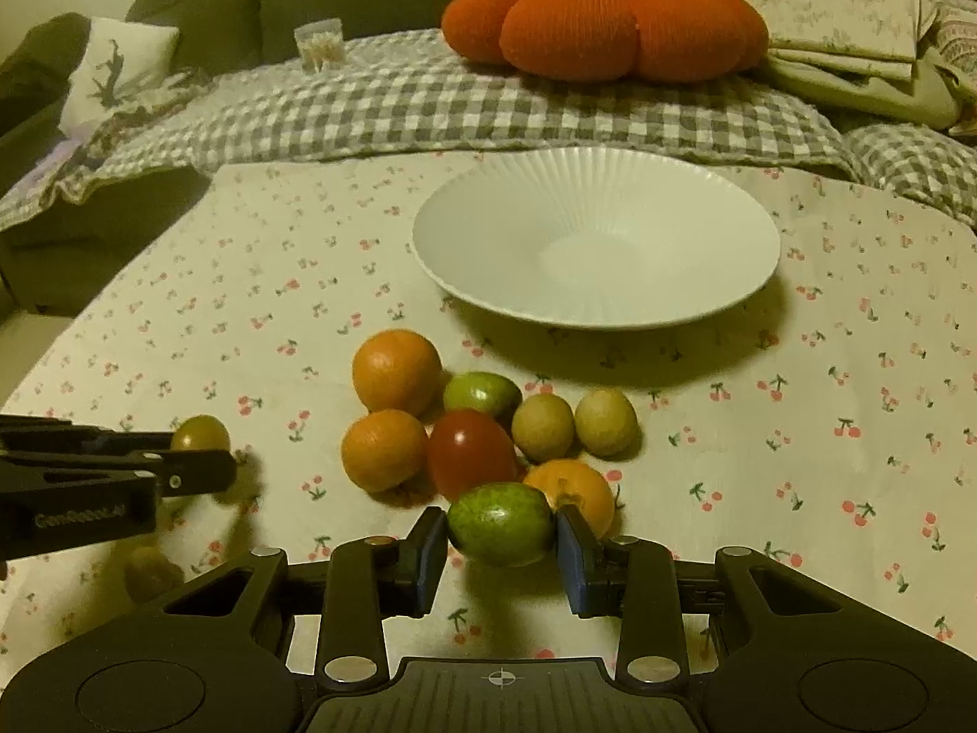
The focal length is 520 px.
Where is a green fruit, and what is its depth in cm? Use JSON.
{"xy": [504, 522], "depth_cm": 12.8}
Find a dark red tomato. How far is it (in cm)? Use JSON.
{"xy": [469, 451], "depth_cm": 18.8}
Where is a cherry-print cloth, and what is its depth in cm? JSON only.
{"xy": [857, 423], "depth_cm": 20.9}
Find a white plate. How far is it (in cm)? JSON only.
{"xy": [565, 235], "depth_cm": 32.4}
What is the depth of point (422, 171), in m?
0.435
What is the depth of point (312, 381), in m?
0.262
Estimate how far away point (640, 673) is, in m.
0.057
